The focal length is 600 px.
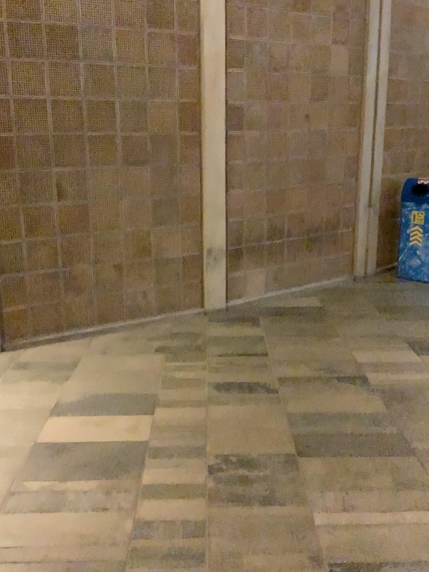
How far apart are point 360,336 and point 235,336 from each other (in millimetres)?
968

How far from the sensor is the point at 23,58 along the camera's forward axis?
4062mm

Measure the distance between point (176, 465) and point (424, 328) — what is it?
262cm

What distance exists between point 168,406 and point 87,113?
88.6 inches

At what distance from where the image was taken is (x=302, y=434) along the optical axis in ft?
10.7

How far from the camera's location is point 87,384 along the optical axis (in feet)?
12.7

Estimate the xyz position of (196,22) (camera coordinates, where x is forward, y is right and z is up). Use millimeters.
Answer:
(4626, -146, 2091)

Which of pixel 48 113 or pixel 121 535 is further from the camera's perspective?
pixel 48 113

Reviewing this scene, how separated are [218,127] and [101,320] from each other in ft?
6.08

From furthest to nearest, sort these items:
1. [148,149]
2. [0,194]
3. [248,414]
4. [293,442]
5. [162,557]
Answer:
1. [148,149]
2. [0,194]
3. [248,414]
4. [293,442]
5. [162,557]

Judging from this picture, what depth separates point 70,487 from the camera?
2.80m

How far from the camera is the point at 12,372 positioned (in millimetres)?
4060

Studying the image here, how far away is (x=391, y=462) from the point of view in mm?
2973

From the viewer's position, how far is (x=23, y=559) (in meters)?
2.36

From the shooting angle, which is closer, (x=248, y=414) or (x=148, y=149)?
(x=248, y=414)

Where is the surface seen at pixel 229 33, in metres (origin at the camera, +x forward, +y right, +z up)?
(4.82, 0.12, 2.09)

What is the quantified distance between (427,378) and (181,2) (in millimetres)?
3300

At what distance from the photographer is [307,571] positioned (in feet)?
7.49

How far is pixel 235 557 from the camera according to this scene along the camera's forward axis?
7.75 ft

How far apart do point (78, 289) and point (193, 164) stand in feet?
4.54

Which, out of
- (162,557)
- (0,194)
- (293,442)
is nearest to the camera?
(162,557)

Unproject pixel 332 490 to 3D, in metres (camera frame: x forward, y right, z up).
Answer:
(2.77, 0.54, -0.93)
